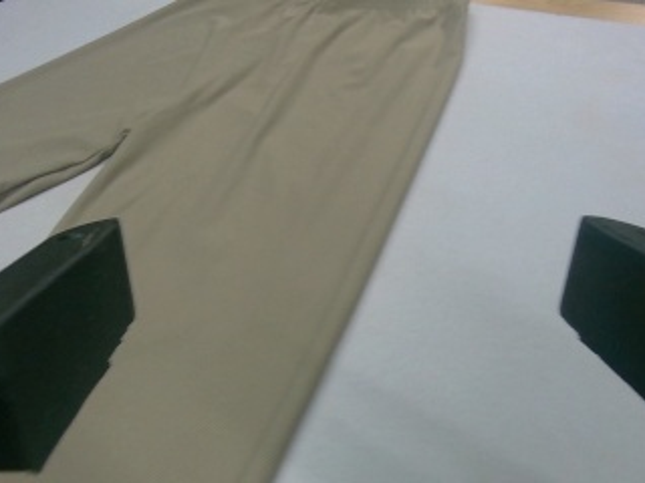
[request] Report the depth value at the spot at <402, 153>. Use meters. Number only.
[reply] 0.272
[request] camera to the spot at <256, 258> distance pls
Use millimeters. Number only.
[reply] 224
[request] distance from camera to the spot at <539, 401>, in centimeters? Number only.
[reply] 16.5
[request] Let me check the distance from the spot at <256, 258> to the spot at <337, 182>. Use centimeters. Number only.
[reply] 7.1
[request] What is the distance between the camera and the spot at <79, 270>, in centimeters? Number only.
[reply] 7.0
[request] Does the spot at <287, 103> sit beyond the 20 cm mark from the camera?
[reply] Yes
